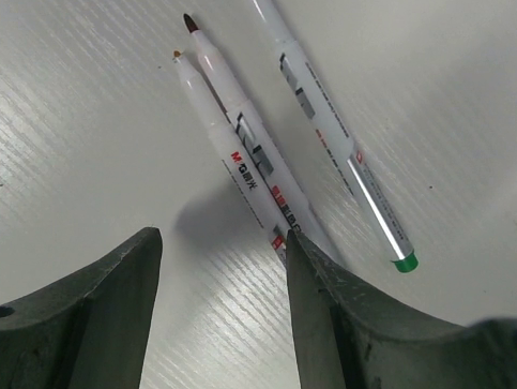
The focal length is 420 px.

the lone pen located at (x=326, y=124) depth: 6 inches
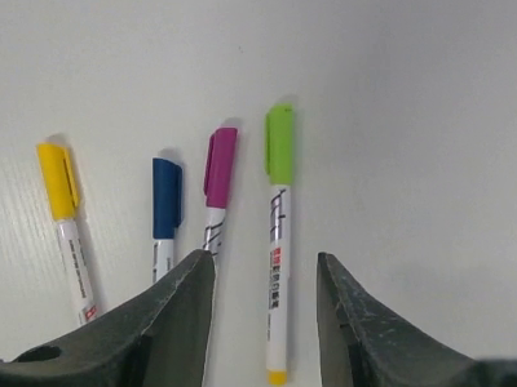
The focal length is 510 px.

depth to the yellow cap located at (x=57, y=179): 11 inches
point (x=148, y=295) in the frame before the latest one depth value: 5 inches
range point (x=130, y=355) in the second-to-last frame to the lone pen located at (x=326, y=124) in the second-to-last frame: 4 inches
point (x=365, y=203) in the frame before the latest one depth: 6 inches
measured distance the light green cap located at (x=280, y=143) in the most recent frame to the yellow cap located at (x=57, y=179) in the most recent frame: 5 inches
